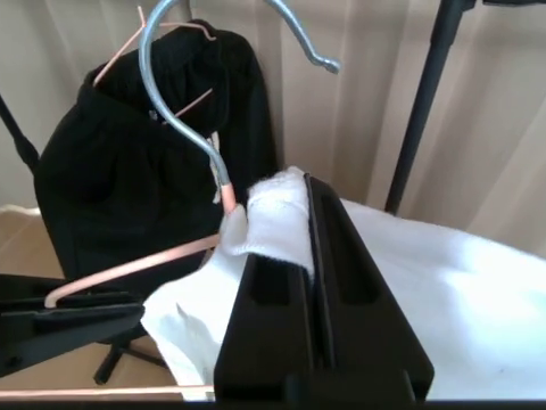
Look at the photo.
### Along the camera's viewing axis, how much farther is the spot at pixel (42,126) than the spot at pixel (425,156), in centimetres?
Around 26.1 centimeters, I think.

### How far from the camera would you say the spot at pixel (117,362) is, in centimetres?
It's roughly 124.5 centimeters from the lens.

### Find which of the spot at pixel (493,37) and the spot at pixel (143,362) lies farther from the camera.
The spot at pixel (143,362) is deeper.

